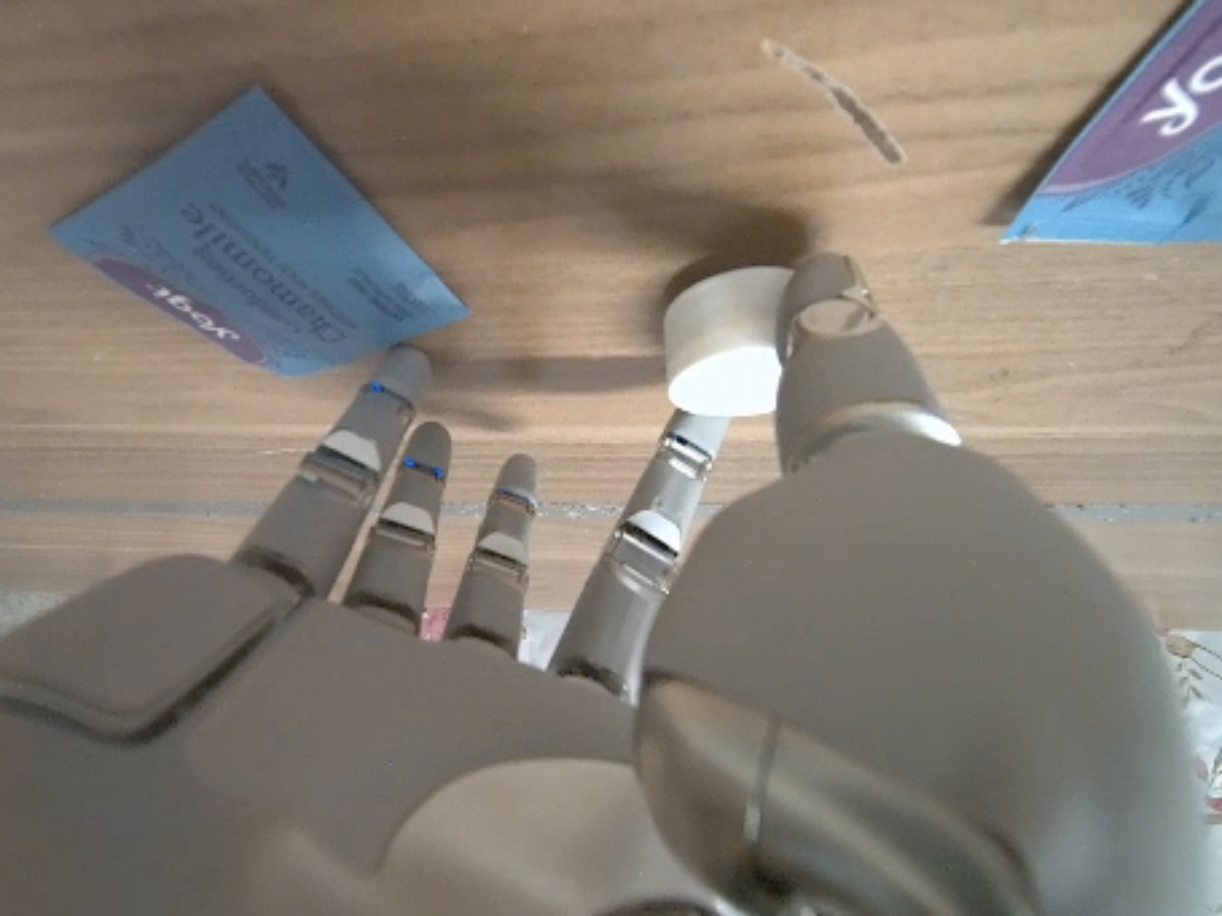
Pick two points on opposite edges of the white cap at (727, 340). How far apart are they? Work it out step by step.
Real size ≈ 3.2 cm
Endpoints: (727, 272), (727, 417)
Size in pixels = 417 - 272 = 145 px
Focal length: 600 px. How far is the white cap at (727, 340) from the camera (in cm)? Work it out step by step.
Distance = focal length * real size / size in pixels = 600 * 3.2 / 145 = 13.2 cm
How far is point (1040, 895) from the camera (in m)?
0.039
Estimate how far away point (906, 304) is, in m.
0.147
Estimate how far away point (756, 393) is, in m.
0.142
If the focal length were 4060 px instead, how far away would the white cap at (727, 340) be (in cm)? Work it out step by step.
Distance = focal length * real size / size in pixels = 4060 * 3.2 / 145 = 89.6 cm
